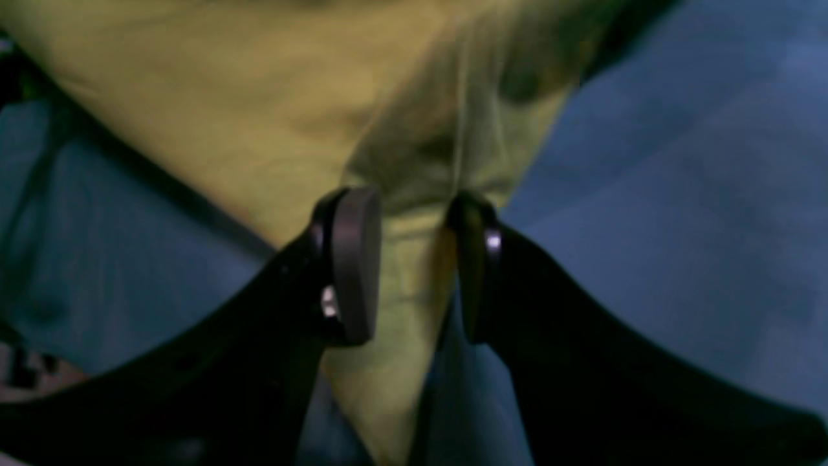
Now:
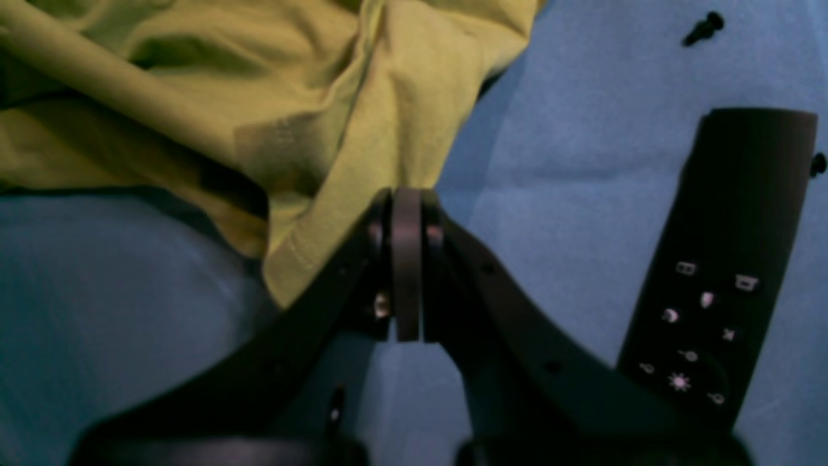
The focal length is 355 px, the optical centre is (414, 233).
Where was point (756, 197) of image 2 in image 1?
out of view
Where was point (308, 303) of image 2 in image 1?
on the gripper
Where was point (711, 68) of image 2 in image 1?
out of view
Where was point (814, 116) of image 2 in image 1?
out of view
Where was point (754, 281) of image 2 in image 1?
out of view
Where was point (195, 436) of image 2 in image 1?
on the gripper
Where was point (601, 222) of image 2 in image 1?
out of view
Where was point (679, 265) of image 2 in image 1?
out of view
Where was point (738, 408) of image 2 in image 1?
out of view
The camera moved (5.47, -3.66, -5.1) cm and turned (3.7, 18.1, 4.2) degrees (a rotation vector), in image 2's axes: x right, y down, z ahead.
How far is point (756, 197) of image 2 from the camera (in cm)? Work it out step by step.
Same point in image 1: out of view, so can't triangulate
Estimated depth ~ 13.5 cm
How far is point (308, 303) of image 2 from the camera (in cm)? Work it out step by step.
Same point in image 1: it moves with the camera, so can't triangulate
Estimated depth ~ 7.0 cm
